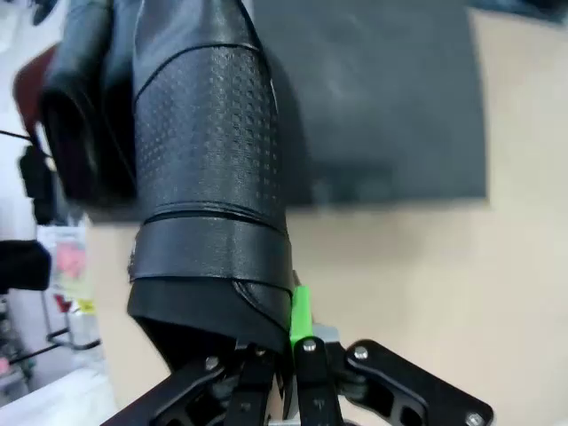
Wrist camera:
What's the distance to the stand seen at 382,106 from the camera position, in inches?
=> Around 10.4 in.
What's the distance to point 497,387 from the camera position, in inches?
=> Around 12.3 in.
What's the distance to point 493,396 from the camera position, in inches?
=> Around 12.3 in.
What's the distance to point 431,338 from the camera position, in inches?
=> Around 13.0 in.
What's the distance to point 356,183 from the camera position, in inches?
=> Around 11.2 in.
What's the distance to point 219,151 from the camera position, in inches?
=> Around 4.4 in.
